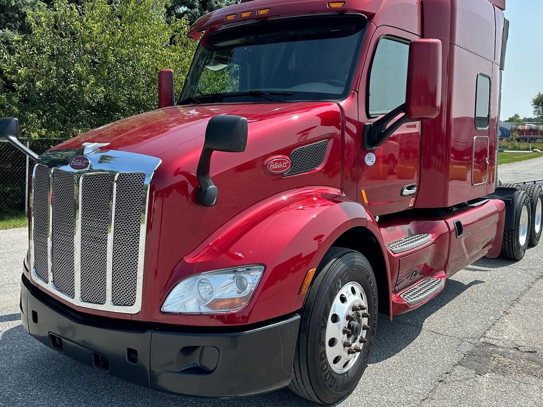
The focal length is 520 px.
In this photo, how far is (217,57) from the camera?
4575 millimetres

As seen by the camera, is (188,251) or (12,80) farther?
(12,80)

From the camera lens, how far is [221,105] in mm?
4030

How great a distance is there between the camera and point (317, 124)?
11.6ft

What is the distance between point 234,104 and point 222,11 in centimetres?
113

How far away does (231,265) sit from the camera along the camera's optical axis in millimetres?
2836

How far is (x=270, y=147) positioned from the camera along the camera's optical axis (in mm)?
3243

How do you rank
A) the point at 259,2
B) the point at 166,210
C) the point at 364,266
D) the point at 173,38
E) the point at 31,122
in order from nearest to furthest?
the point at 166,210 → the point at 364,266 → the point at 259,2 → the point at 31,122 → the point at 173,38

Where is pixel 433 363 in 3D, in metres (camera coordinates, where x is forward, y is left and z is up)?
(4.01, -1.22, -1.20)

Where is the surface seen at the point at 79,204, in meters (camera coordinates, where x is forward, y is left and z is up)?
(3.08, 1.13, 0.00)

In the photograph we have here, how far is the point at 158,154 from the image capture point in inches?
116

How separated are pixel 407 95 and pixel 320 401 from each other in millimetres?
2108

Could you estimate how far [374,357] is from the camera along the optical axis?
4.15 m

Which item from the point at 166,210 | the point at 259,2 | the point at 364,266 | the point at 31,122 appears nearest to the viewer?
the point at 166,210

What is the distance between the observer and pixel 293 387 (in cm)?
320

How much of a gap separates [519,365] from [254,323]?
7.63ft

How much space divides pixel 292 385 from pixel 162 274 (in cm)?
105

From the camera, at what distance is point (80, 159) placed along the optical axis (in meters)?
3.14

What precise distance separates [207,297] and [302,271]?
22.3 inches

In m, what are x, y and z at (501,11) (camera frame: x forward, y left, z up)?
(6.19, -2.76, 2.30)

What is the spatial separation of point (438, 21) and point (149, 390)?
3876 millimetres

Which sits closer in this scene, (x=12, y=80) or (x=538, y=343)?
(x=538, y=343)
